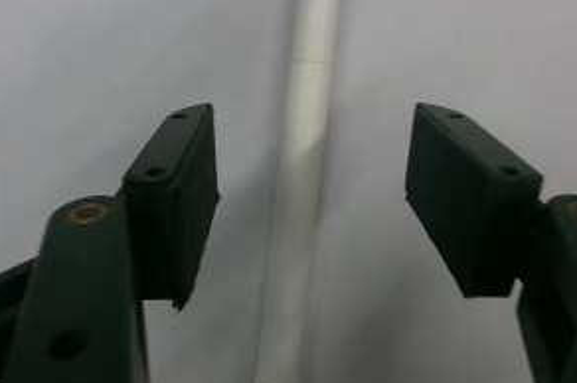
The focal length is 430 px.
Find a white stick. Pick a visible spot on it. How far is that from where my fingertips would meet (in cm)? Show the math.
Where the fingertips would meet: at (322, 163), depth ≈ 11.2 cm
White stick: at (315, 32), depth ≈ 12.4 cm
Ahead = object depth − fingertip depth = 12.4 − 11.2 = 1.2 cm
Right of the fingertips ≈ -0.1 cm
Down from the fingertips ≈ -3.8 cm
Straight-line distance = √(ahead² + right² + down²) = √(1.2² + (-0.1)² + (-3.8)²) = 4.0 cm
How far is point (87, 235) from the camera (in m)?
0.066
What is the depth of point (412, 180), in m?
0.105
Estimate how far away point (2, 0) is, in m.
0.136
